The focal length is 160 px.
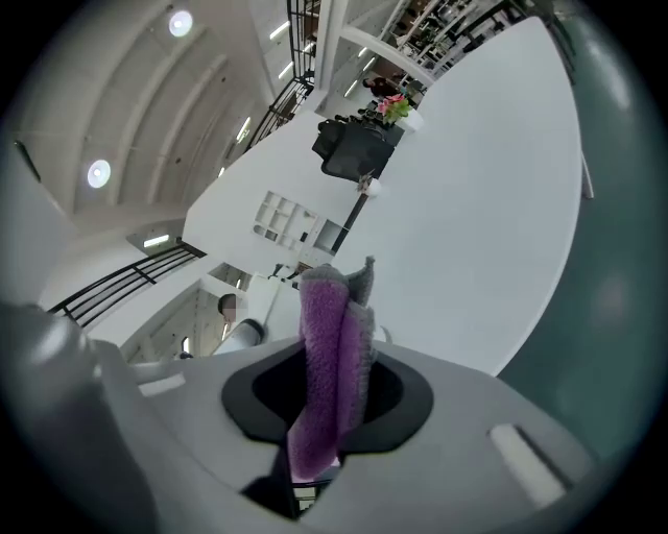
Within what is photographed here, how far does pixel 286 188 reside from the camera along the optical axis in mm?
3122

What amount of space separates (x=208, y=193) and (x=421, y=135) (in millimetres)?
4180

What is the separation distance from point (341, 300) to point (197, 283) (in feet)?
12.00

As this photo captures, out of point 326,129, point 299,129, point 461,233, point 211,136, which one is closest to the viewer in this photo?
point 461,233

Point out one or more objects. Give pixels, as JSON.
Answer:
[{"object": "folded cloth", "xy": [329, 385]}]

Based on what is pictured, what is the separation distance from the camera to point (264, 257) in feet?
11.45

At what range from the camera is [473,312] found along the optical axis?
0.400 ft

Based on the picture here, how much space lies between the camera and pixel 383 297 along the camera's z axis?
0.904 ft

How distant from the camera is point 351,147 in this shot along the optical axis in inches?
42.79

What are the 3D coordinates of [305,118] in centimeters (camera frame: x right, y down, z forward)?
(-61.2, -318.2, 279.0)

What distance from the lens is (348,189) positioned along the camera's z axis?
3349 mm

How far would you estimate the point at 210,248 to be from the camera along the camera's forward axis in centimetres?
331.1

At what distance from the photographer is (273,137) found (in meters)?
2.81

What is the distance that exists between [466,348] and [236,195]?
3.96 meters

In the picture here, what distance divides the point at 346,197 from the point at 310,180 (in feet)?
2.82

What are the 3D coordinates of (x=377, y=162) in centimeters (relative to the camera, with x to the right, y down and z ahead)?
(34.6, -76.5, 108.7)

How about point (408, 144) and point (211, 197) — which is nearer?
point (408, 144)

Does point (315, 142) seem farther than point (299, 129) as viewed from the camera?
No
